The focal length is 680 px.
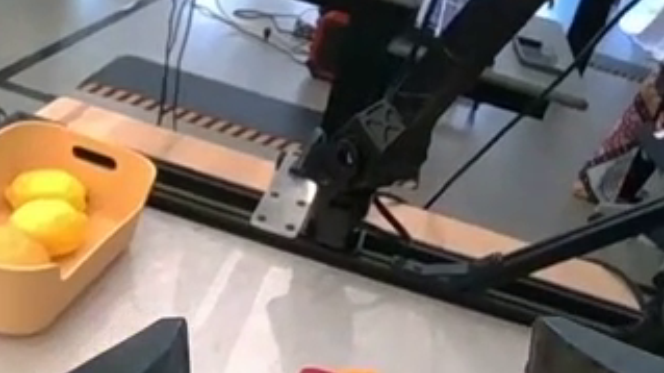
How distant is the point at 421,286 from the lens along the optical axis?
2.206ft

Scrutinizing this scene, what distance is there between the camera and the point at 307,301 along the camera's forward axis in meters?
0.62

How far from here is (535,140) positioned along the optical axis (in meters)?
3.83

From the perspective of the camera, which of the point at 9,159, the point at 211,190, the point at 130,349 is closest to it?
the point at 130,349

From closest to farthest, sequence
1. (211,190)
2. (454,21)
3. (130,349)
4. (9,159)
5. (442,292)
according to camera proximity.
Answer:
(130,349)
(454,21)
(9,159)
(442,292)
(211,190)

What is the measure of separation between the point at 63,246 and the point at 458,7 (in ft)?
1.23

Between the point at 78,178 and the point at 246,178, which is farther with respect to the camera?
the point at 246,178

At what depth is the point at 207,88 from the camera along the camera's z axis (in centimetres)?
334.9

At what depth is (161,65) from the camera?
3.50m

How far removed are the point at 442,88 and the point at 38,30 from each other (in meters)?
3.48

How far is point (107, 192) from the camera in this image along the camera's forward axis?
637 mm

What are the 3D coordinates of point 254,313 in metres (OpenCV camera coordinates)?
(-0.069, 0.113, 0.590)

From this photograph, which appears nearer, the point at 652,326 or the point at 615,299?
the point at 652,326

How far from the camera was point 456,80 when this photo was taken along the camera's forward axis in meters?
0.56

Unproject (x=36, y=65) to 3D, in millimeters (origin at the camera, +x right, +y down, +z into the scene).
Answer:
(-1399, -568, 3167)

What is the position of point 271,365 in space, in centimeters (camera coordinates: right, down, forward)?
(-5.0, 14.6, 53.7)

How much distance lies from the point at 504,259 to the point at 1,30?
344.7cm

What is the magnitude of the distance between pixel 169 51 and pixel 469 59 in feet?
10.23

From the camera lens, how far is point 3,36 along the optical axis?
336.1 centimetres

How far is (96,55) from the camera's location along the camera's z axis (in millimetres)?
3428

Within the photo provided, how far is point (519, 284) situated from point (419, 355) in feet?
0.56

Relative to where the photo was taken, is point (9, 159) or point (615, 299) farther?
point (615, 299)

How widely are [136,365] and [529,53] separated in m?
1.44
